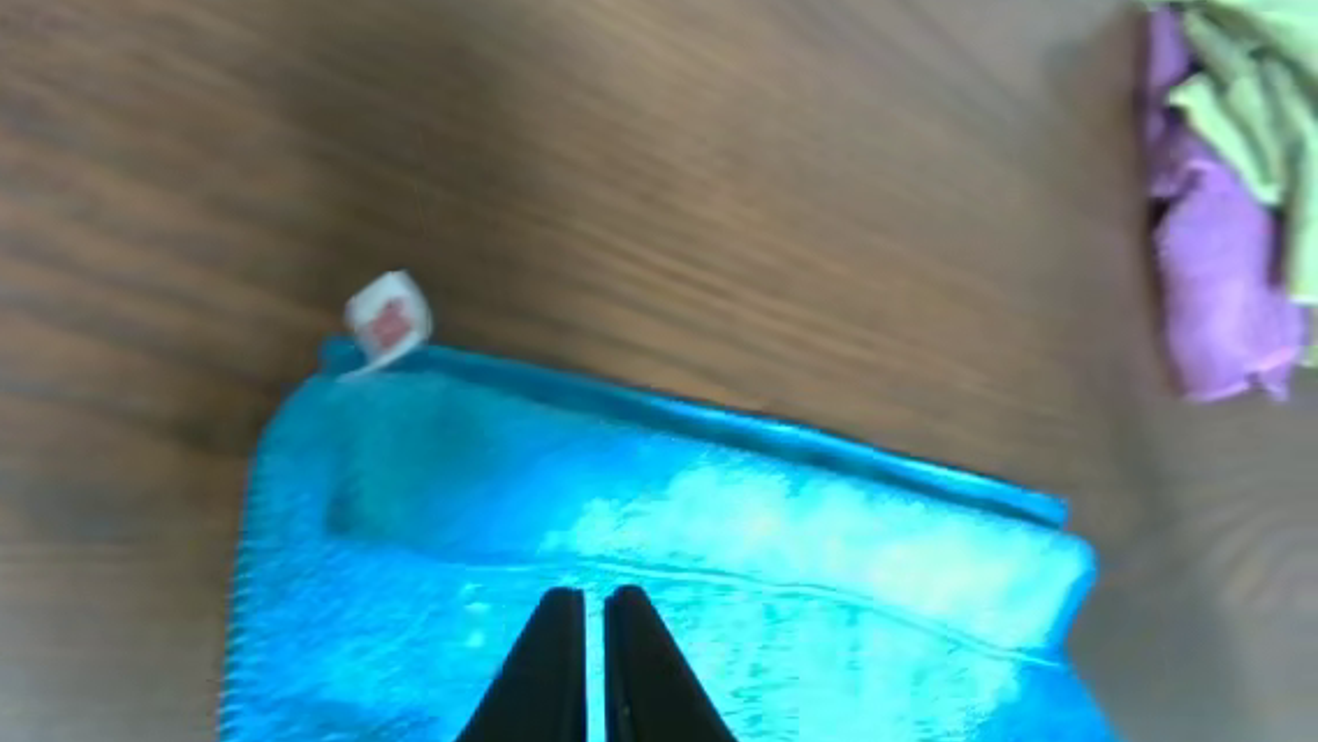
**Taking min over x of the image's centre point and the yellow-green cloth at (1249, 100), which would be picked, the object or the centre?**
The centre

**Is the small white tag at (387, 318) farther from the left or right edge of the photo?**
Right

